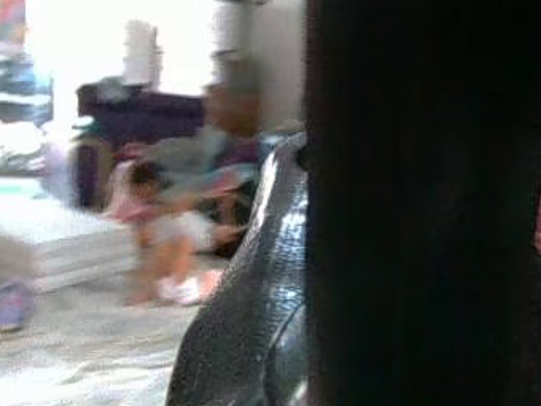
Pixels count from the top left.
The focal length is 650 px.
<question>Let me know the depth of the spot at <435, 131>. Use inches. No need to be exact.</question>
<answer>2</answer>
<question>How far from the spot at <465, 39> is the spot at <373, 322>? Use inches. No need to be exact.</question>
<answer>1</answer>
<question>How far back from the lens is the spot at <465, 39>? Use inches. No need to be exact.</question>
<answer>2</answer>
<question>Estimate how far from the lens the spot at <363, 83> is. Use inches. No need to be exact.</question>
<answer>2</answer>
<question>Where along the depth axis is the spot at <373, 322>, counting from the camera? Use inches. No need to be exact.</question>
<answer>2</answer>
